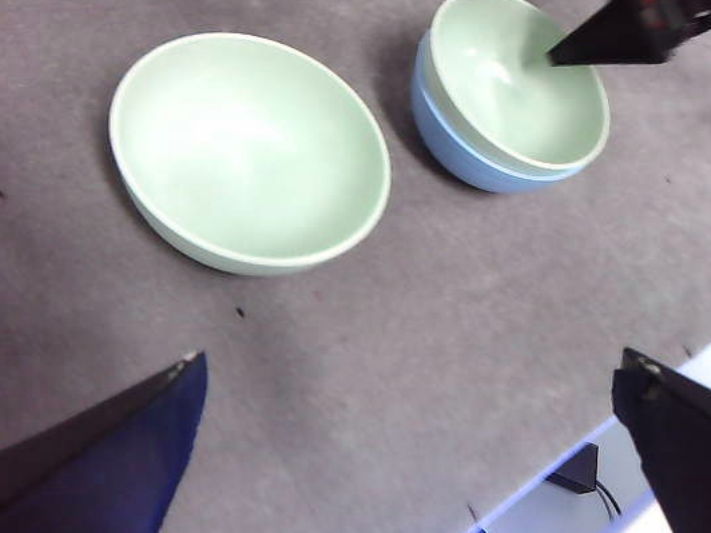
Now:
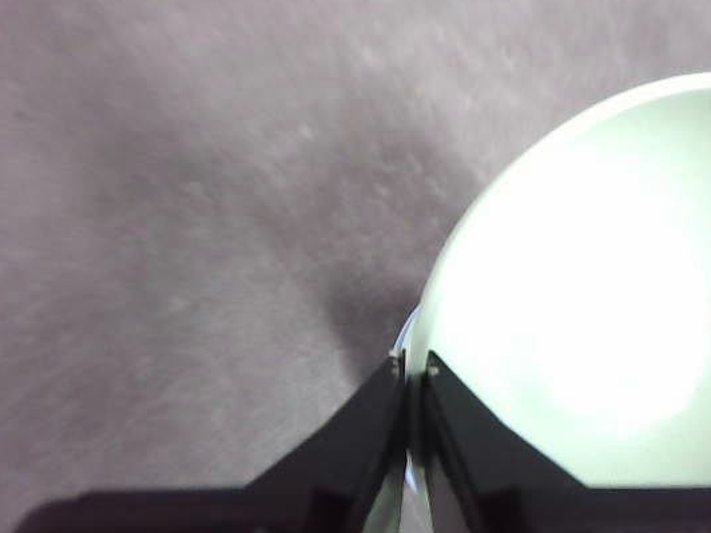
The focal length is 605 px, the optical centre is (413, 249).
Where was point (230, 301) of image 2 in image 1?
[294, 17]
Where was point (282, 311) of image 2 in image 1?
[331, 37]
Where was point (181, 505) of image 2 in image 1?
on the gripper
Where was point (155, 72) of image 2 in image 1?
out of view
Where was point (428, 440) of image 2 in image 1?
on the gripper
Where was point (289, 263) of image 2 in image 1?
[338, 12]
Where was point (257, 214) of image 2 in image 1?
out of view
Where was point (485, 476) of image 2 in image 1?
on the gripper
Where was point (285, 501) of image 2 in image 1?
on the gripper
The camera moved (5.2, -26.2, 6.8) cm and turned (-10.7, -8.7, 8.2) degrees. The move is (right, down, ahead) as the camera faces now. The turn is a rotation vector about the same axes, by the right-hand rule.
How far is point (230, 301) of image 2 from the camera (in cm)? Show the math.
Match in image 1: (294, 17)
Lens distortion: small
Corrected for the turn = (294, 17) rotated by (10.7, 8.7, -8.2) degrees = (338, -102)
Parallax in y = -102 - 301 = -403 px
Pixels from centre = -102 - 249 = -351 px
Depth = (focal length · move down - pixels from centre · move ahead) / parallax = (605 · (-26.2) - (-351) · 6.8) / (-403) = (-15851 - (-2386.8)) / (-403) = -13464.2 / (-403) = 33.4 cm
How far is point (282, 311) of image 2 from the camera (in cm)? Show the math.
Match in image 1: (331, 37)
Lens distortion: small
Corrected for the turn = (331, 37) rotated by (10.7, 8.7, -8.2) degrees = (380, -87)
Parallax in y = -87 - 311 = -398 px
Pixels from centre = -87 - 249 = -336 px
Depth = (focal length · move down - pixels from centre · move ahead) / parallax = (605 · (-26.2) - (-336) · 6.8) / (-398) = (-15851 - (-2284.8)) / (-398) = -13566.2 / (-398) = 34.1 cm
